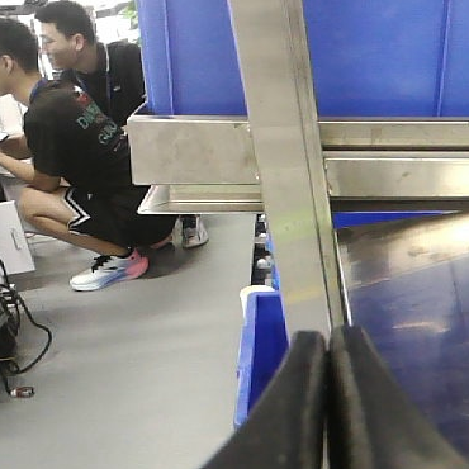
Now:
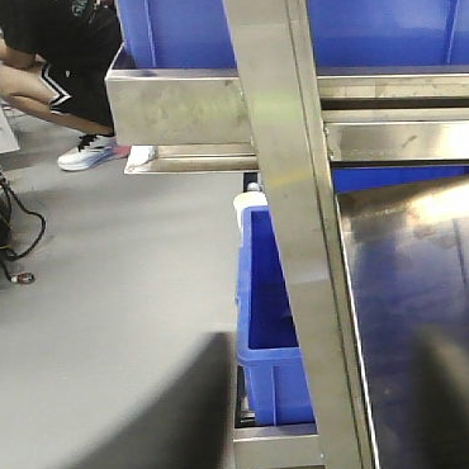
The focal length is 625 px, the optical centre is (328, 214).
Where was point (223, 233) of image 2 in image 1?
[228, 348]
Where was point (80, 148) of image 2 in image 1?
[93, 269]
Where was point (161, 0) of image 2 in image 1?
[183, 61]
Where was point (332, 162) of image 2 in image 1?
[331, 197]
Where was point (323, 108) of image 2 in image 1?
[324, 148]
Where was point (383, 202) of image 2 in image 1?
[379, 232]
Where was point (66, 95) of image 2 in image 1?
[86, 216]
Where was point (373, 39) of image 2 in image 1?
[370, 97]
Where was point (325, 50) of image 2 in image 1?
[326, 107]
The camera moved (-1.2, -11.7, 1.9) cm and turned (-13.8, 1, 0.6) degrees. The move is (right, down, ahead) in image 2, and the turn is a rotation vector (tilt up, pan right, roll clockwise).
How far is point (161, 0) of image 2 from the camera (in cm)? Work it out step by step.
Match in image 1: (183, 61)
Lens distortion: small
With the camera's turn undone = (183, 61) rotated by (13.8, -1, -0.6) degrees = (154, -111)
Shift in y = -111 − 0 = -111 px
Pixels from centre = -111 − 214 = -325 px
Depth = (focal length × move down − pixels from centre × move ahead) / shift = (625 × (-11.7) − (-325) × 1.9) / (-111) = (-7312.5 − (-617.5)) / (-111) = -6695 / (-111) = 60.3 cm
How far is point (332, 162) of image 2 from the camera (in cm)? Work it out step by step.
Match in image 1: (331, 197)
Lens distortion: small
With the camera's turn undone = (331, 197) rotated by (13.8, -1, -0.6) degrees = (319, 42)
Shift in y = 42 − 162 = -120 px
Pixels from centre = 42 − 214 = -172 px
Depth = (focal length × move down − pixels from centre × move ahead) / shift = (625 × (-11.7) − (-172) × 1.9) / (-120) = (-7312.5 − (-326.8)) / (-120) = -6985.7 / (-120) = 58.2 cm
